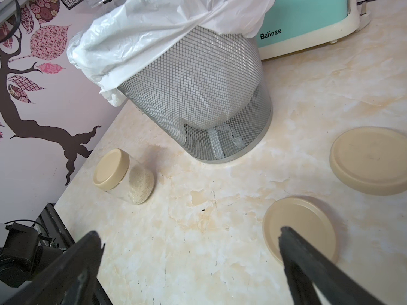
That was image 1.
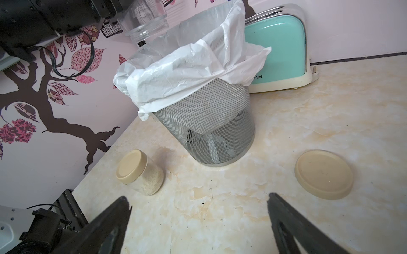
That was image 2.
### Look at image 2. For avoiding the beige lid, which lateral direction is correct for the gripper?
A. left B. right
A. left

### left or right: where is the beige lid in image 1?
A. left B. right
B. right

